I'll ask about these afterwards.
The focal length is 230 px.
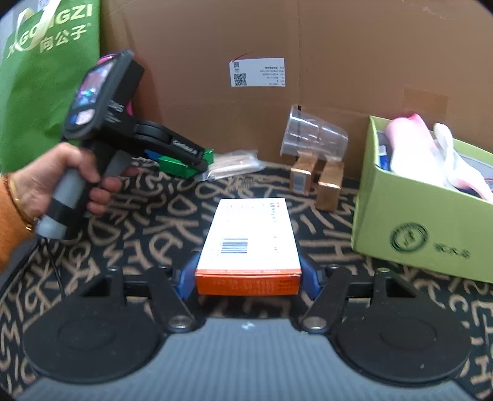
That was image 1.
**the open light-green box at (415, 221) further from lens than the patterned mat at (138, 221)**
no

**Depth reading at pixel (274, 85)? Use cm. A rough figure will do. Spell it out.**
twenty-eight centimetres

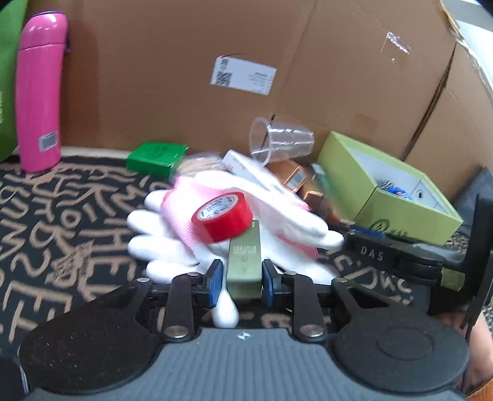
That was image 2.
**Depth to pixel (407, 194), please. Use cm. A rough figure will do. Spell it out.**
forty-one centimetres

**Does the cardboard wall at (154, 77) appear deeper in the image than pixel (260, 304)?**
yes

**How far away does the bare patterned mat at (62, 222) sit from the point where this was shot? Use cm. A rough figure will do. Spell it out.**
fifteen centimetres

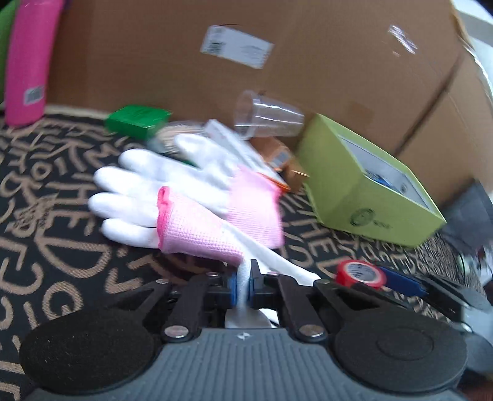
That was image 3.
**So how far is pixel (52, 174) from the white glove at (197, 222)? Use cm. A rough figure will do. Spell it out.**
sixteen centimetres

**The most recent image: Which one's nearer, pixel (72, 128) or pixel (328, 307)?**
pixel (328, 307)

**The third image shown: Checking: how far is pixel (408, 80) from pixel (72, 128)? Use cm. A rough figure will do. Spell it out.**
fifty-two centimetres

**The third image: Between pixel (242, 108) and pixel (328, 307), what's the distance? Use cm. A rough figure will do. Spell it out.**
twenty-nine centimetres

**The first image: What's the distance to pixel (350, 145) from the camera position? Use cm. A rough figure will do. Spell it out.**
twenty-nine centimetres

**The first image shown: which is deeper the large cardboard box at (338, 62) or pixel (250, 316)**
the large cardboard box at (338, 62)

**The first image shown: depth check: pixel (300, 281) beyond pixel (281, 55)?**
no

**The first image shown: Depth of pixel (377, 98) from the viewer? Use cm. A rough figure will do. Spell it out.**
twenty-four centimetres

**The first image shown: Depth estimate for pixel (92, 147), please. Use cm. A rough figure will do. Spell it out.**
seventeen centimetres

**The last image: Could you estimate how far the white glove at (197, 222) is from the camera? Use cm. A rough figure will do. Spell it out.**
thirteen centimetres

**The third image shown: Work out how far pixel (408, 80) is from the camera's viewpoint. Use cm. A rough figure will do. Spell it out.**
twenty-eight centimetres

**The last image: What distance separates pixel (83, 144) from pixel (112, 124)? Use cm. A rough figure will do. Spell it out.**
five centimetres

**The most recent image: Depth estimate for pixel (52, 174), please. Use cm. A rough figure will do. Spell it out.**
sixteen centimetres

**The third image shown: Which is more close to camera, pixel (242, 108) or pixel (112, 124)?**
pixel (112, 124)

